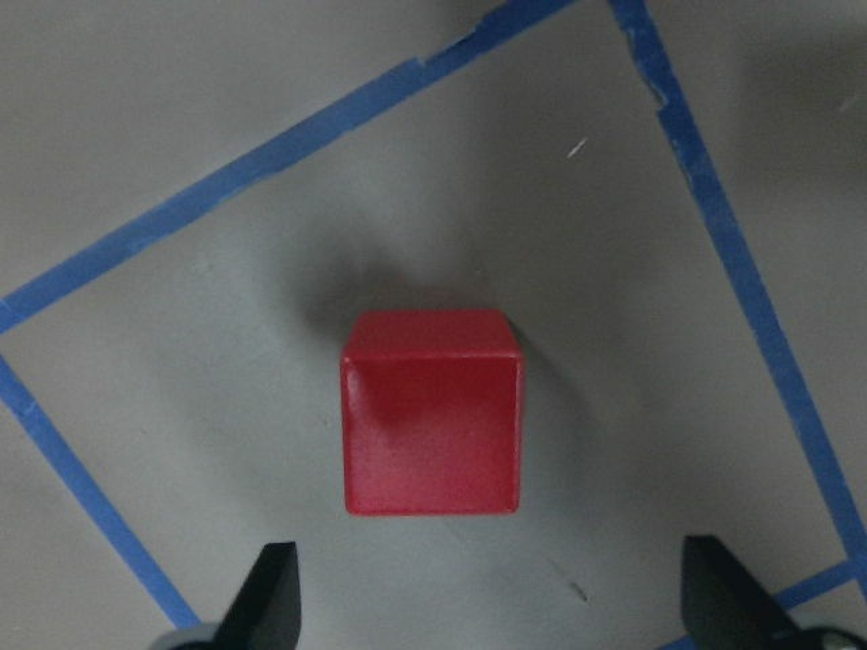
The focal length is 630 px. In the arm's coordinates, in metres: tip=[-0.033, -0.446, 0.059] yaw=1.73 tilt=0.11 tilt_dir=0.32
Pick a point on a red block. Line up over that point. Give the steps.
Red block: at (431, 379)
Spot straight below the gripper: (481, 522)
Offset right in the image: about -0.013 m
Offset up in the image: about 0.042 m
Image right, in the arm's axes = (cos(yaw), sin(yaw)) = (cos(1.73), sin(1.73)) = (-0.159, 0.987)
Image up, in the arm's axes = (-sin(yaw), cos(yaw)) = (-0.987, -0.159)
Move = offset right * image right + offset up * image up = -0.013 * (-0.159, 0.987) + 0.042 * (-0.987, -0.159) = (-0.039, -0.020) m
Target = tip + move = (-0.033, -0.446) + (-0.039, -0.020) = (-0.072, -0.466) m
Length of the move = sqrt((-0.039)^2 + (-0.020)^2) = 0.044 m
Lined up before moving (within 0.02 m)? 0.044 >= 0.02, so no
